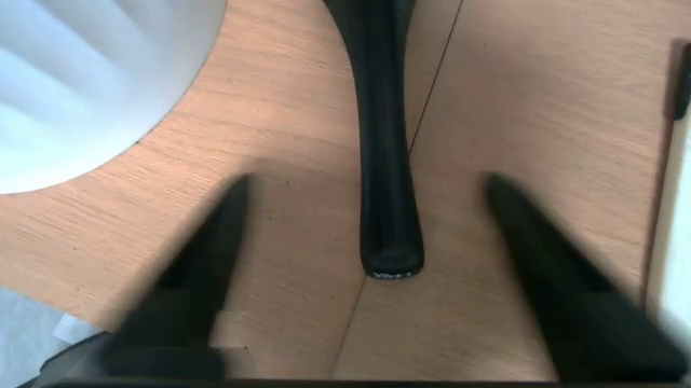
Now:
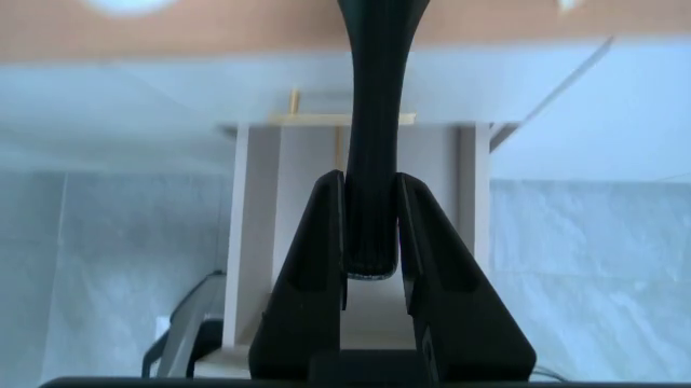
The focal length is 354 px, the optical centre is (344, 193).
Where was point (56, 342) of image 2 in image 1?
out of view
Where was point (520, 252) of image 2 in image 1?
out of view
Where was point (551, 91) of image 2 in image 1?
out of view
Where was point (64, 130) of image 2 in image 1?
out of view
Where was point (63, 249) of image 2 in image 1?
out of view
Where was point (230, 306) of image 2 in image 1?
out of view
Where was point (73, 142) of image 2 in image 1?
out of view
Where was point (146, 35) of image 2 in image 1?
out of view
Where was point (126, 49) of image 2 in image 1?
out of view
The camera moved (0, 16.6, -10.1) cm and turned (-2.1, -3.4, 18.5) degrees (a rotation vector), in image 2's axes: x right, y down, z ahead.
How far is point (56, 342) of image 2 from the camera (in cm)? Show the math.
Same point in image 1: out of view, so can't triangulate
Depth by eye: about 109.7 cm
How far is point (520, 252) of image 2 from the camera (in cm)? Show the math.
Same point in image 1: out of view, so can't triangulate
Depth by eye: about 90.4 cm
